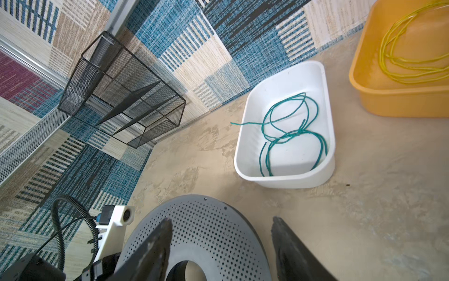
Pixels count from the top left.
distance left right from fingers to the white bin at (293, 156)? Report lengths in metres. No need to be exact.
Right 0.14 metres.
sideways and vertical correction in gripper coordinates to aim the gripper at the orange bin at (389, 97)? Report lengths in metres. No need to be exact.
Right 0.22 metres; up 0.04 metres.
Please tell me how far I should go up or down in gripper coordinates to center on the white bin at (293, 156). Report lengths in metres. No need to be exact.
Down 0.08 metres.
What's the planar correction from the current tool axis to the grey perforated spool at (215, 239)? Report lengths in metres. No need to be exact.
Left 0.01 metres; down 0.10 metres.
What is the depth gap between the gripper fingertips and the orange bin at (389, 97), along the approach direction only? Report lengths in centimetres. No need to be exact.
About 14 centimetres.
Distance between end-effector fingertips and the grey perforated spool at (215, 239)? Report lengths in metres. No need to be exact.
About 0.11 metres.
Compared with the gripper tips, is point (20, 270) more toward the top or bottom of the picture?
Bottom.
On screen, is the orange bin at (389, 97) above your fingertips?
Yes.
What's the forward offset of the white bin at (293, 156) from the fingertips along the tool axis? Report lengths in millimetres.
About 192 millimetres.
